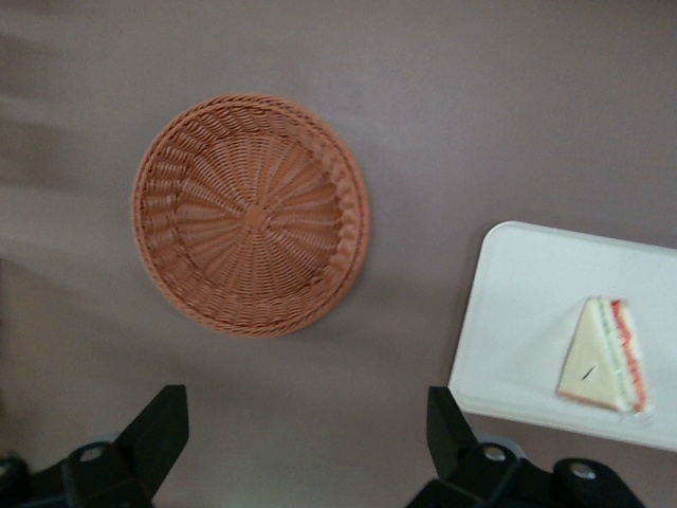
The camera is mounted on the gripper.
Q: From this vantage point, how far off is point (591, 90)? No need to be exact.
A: Roughly 50 centimeters from the viewpoint.
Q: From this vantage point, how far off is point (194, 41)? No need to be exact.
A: Roughly 52 centimeters from the viewpoint.
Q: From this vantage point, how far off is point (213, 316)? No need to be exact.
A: Roughly 53 centimeters from the viewpoint.
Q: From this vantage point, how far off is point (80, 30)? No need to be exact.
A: Roughly 52 centimeters from the viewpoint.
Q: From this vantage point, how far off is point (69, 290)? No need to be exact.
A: Roughly 58 centimeters from the viewpoint.
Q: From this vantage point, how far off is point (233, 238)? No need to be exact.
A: Roughly 54 centimeters from the viewpoint.
